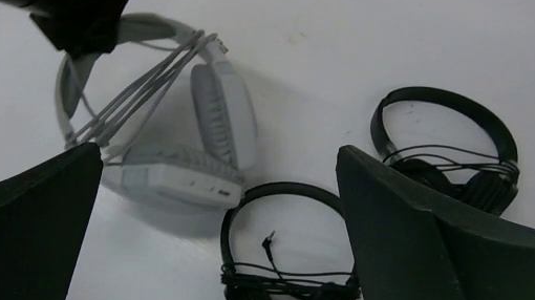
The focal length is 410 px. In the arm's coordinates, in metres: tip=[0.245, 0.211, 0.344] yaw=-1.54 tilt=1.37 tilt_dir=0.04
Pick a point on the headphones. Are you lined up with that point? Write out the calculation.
Headphones: at (490, 190)
Where the gripper would land if it went straight down: (253, 264)
Offset right in the image ≈ 0.235 m
Offset up in the image ≈ 0.059 m
Image right, in the arm's axes = (cos(yaw), sin(yaw)) = (cos(-1.54), sin(-1.54)) = (0.031, -1.000)
Image up, in the arm's axes = (-sin(yaw), cos(yaw)) = (1.000, 0.031)
Move = offset right * image right + offset up * image up = 0.235 * (0.031, -1.000) + 0.059 * (1.000, 0.031) = (0.066, -0.233) m
Goal = tip + move = (0.245, 0.211) + (0.066, -0.233) = (0.311, -0.022) m
Distance to move = sqrt(0.066^2 + (-0.233)^2) = 0.242 m
Lined up (within 0.02 m)? 0.242 >= 0.02, so no
